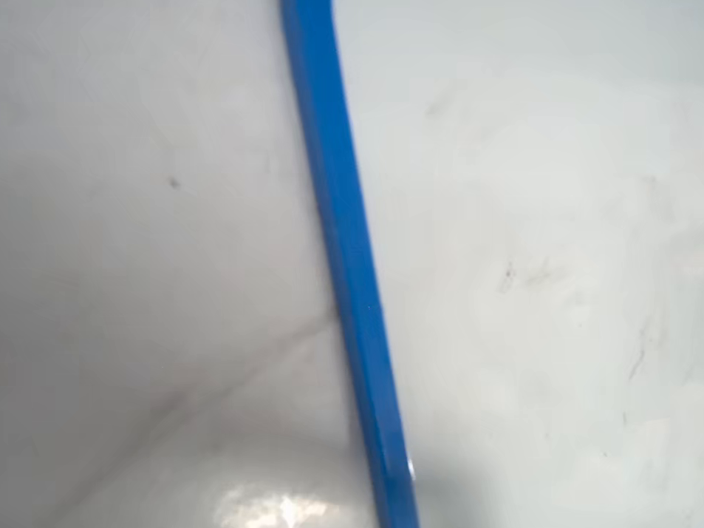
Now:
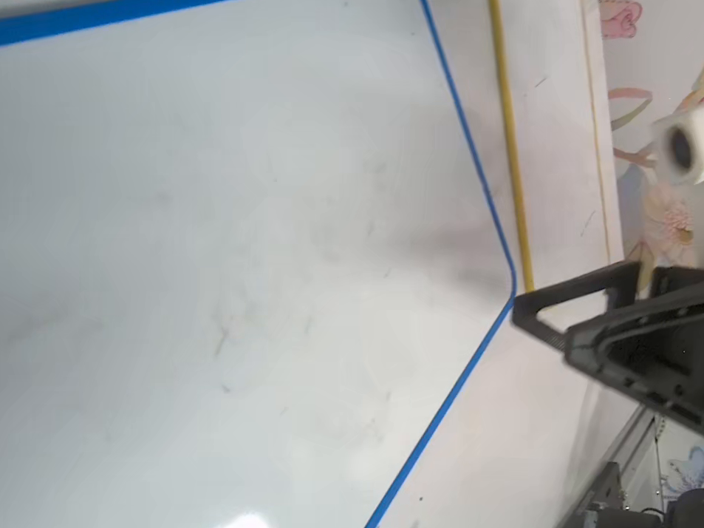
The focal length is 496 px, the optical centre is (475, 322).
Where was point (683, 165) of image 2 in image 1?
moved
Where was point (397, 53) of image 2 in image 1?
out of view
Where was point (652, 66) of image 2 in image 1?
out of view
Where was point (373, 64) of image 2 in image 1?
out of view
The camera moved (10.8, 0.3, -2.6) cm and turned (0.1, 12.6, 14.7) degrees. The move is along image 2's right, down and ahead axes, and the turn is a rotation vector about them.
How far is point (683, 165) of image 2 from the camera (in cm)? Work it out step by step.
In image 1: it moved, so can't triangulate
Depth ~ 23.4 cm
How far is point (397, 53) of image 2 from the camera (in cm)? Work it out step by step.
In image 1: out of view, so can't triangulate
Depth ~ 27.1 cm
